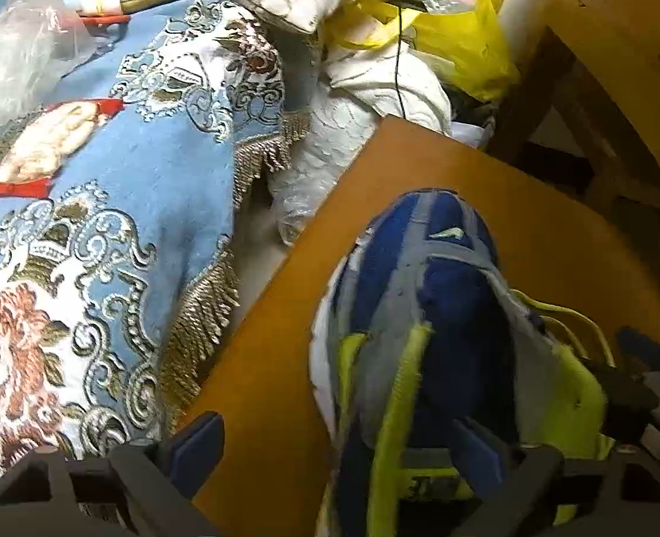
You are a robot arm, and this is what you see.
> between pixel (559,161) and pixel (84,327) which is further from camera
pixel (559,161)
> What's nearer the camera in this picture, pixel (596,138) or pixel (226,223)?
pixel (226,223)
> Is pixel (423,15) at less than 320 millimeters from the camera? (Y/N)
N
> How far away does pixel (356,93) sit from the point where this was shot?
about 683 millimeters
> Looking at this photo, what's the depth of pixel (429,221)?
about 248 millimeters
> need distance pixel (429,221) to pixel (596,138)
about 674 millimeters
